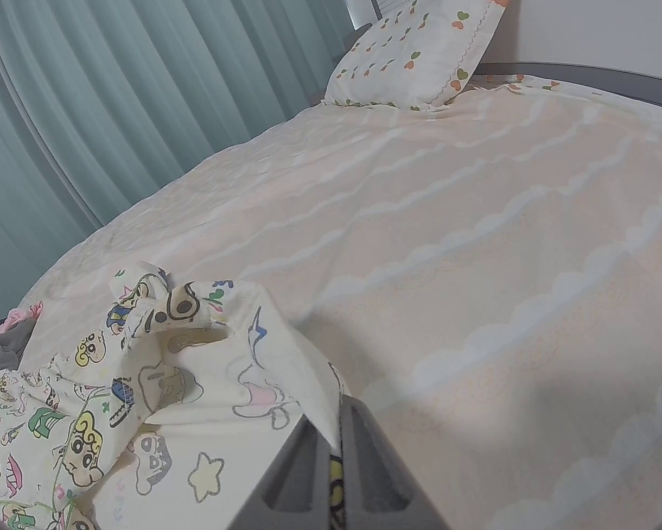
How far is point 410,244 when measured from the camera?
200 millimetres

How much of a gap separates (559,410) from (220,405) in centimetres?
16.3

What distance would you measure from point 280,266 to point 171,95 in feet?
4.50

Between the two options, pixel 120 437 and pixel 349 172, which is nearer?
pixel 120 437

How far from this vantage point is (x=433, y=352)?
13.4 centimetres

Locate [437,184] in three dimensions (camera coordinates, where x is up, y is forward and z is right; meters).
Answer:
(0.074, 0.247, 0.100)

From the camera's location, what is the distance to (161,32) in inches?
36.10

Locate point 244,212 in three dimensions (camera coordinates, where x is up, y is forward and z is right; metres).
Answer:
(0.074, 0.378, -0.120)

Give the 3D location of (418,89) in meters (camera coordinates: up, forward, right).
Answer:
(0.318, 0.446, 0.161)

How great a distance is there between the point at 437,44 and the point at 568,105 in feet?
0.89

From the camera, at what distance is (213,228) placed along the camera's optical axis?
14.56 inches

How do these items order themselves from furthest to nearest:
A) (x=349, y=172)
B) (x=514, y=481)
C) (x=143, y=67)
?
(x=143, y=67) > (x=349, y=172) > (x=514, y=481)

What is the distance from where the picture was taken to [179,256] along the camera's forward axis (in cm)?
35.2

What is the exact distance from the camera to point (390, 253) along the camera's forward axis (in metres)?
0.20

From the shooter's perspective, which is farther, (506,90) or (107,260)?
(107,260)

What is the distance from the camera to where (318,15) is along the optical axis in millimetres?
1095

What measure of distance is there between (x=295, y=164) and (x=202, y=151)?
109.0 cm

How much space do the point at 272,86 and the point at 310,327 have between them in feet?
4.70

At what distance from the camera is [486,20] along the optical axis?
0.38 meters

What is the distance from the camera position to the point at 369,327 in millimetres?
160

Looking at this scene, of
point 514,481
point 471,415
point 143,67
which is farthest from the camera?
point 143,67

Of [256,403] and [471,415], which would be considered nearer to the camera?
[471,415]

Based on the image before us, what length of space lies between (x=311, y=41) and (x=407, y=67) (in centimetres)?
106.1
